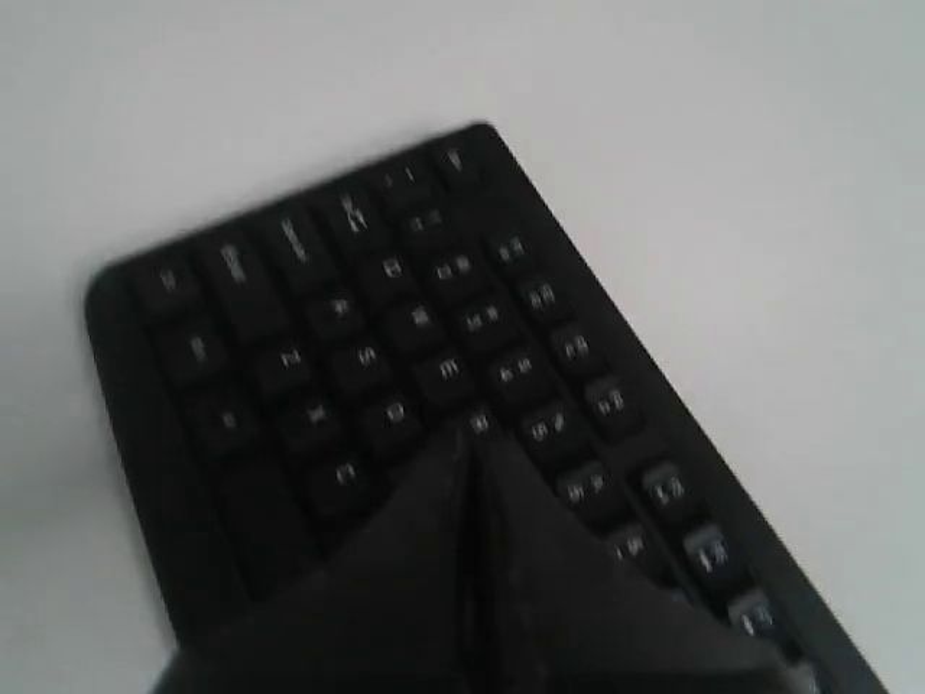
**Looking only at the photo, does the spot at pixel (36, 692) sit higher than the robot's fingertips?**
no

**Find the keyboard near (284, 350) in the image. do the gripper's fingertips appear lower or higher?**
lower

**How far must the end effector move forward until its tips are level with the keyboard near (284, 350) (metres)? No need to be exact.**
0.08

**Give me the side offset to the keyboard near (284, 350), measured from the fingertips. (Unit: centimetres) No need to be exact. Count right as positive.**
-5

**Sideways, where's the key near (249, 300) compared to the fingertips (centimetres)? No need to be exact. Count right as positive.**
-6

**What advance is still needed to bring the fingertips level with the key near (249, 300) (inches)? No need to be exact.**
4

